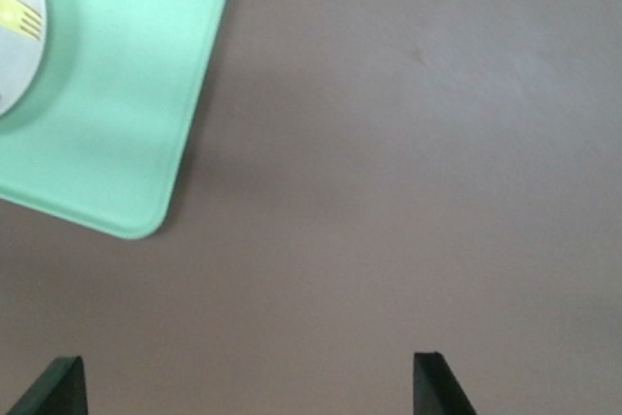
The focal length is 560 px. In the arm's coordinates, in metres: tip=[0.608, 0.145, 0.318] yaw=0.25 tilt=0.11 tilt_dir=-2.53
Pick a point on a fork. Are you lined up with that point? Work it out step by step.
Fork: pixel (10, 13)
Going straight down, the gripper lands at: (307, 174)
Offset right in the picture: about -0.249 m
Offset up in the picture: about 0.137 m
Picture right, in the arm's axes = (cos(yaw), sin(yaw)) = (cos(0.25), sin(0.25)) = (0.969, 0.247)
Picture up, in the arm's axes = (-sin(yaw), cos(yaw)) = (-0.247, 0.969)
Move = offset right * picture right + offset up * picture up = -0.249 * (0.969, 0.247) + 0.137 * (-0.247, 0.969) = (-0.275, 0.071) m
New position = tip + move = (0.608, 0.145) + (-0.275, 0.071) = (0.333, 0.216) m
Length of the move = sqrt((-0.275)^2 + 0.071^2) = 0.284 m
Lined up (within 0.02 m)? 0.284 >= 0.02, so no
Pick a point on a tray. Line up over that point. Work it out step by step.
Tray: pixel (87, 150)
Going straight down, the gripper lands at: (307, 174)
Offset right in the picture: about -0.192 m
Offset up in the picture: about 0.020 m
Picture right, in the arm's axes = (cos(yaw), sin(yaw)) = (cos(0.25), sin(0.25)) = (0.969, 0.247)
Picture up, in the arm's axes = (-sin(yaw), cos(yaw)) = (-0.247, 0.969)
Move = offset right * picture right + offset up * picture up = -0.192 * (0.969, 0.247) + 0.020 * (-0.247, 0.969) = (-0.191, -0.028) m
New position = tip + move = (0.608, 0.145) + (-0.191, -0.028) = (0.417, 0.117) m
Length of the move = sqrt((-0.191)^2 + (-0.028)^2) = 0.193 m
Lined up to begin with (within 0.02 m)? 0.193 >= 0.02, so no
